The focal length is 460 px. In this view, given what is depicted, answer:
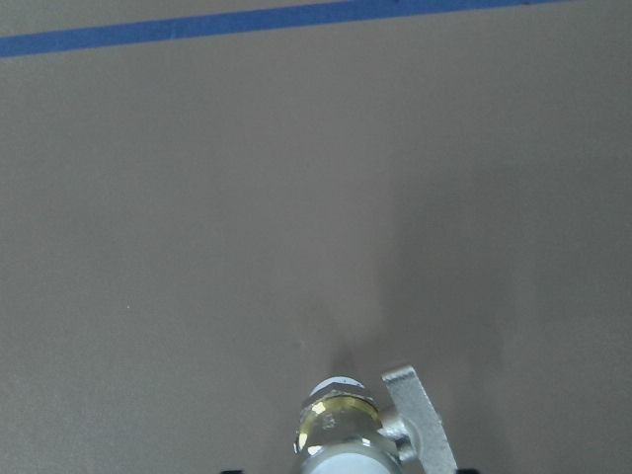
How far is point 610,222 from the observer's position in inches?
9.08

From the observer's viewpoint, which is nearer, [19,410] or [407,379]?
[407,379]

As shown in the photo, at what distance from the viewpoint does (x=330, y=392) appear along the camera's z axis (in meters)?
0.222

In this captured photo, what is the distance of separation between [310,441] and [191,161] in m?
0.141

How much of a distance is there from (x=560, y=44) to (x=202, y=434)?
26.7 cm

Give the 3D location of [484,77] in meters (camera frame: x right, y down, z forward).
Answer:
(0.083, -0.079, 0.225)

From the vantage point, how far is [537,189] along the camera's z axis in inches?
9.03

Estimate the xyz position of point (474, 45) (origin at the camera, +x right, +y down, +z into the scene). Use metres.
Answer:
(0.078, -0.095, 0.224)

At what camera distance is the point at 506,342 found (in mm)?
235

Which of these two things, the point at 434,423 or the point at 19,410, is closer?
the point at 434,423

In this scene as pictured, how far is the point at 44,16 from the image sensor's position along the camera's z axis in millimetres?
223

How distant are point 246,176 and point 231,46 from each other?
0.207 ft

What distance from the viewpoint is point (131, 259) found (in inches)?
9.11

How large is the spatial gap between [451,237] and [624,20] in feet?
0.446

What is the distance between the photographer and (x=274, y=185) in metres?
0.229

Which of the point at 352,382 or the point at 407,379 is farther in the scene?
the point at 352,382

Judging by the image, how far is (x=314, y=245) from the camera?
0.231 meters

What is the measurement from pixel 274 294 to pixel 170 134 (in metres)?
0.095

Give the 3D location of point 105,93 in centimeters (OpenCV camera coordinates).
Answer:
(-10.4, -7.2, 22.6)

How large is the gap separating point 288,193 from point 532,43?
140mm

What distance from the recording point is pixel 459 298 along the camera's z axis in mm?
233
